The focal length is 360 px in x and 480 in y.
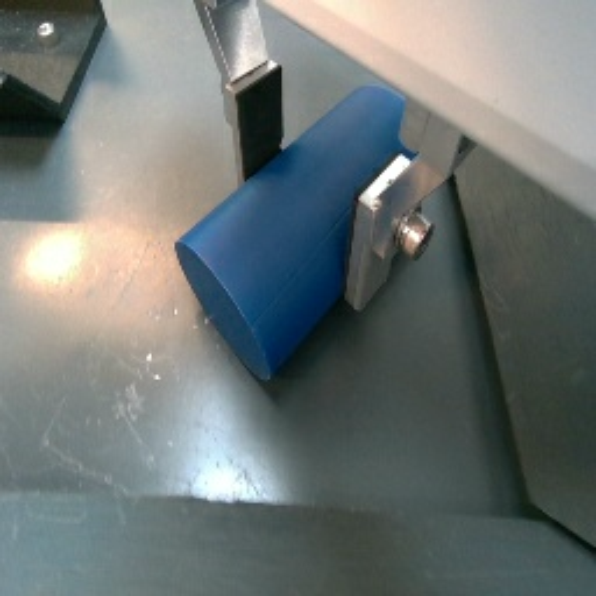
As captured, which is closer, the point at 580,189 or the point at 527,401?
the point at 580,189

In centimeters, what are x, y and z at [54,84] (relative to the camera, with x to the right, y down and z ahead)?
(-13.1, -8.9, 20.0)

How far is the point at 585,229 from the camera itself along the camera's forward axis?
0.401 ft

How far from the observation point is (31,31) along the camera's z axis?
22.1cm

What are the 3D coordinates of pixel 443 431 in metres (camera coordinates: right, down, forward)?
(0.055, 0.036, 0.130)

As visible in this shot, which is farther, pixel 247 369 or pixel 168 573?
pixel 247 369

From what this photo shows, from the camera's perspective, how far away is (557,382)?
4.55 inches

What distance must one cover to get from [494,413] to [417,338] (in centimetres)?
3.4

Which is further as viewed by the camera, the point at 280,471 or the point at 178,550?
the point at 280,471

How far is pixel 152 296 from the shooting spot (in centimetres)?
15.2

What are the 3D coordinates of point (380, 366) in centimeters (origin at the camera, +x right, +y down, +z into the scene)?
(3.4, 2.0, 14.0)

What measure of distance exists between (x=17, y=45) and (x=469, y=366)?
0.277m

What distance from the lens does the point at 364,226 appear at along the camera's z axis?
11.6cm

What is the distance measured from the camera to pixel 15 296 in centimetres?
15.1

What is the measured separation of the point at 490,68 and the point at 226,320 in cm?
10.1

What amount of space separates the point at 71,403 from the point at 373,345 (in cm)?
11.5

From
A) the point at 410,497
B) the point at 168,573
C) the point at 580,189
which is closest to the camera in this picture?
the point at 580,189

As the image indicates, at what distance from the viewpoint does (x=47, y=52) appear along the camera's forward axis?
212 mm

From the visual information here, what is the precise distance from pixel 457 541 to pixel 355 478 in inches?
1.34

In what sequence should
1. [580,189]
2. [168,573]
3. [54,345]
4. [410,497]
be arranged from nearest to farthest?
[580,189], [168,573], [410,497], [54,345]

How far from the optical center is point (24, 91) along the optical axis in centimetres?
16.7

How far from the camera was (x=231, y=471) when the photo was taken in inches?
4.88

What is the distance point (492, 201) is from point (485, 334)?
43mm
